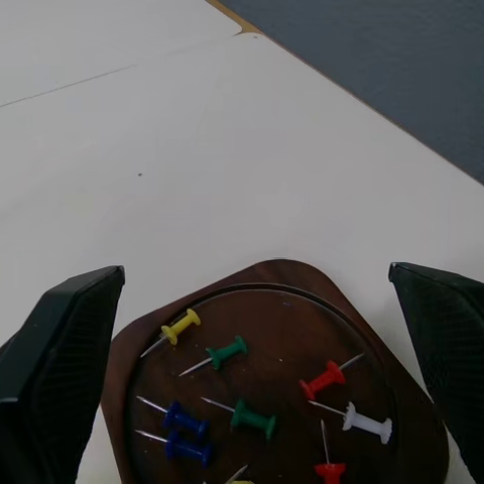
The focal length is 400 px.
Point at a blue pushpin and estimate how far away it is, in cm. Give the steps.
Pixel: (176, 417)
Opposite edges: (149, 405), (208, 429)
Span in pixels = √((208 − 149)² + (429 − 405)²) = 64 px
Physical span ≈ 2.3 cm
Distance from the camera = focal length × physical span / span in pixels = 400 × 2.3 / 64 = 14.4 cm
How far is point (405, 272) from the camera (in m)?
0.097
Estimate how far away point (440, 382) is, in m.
0.081
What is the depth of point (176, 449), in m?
0.129
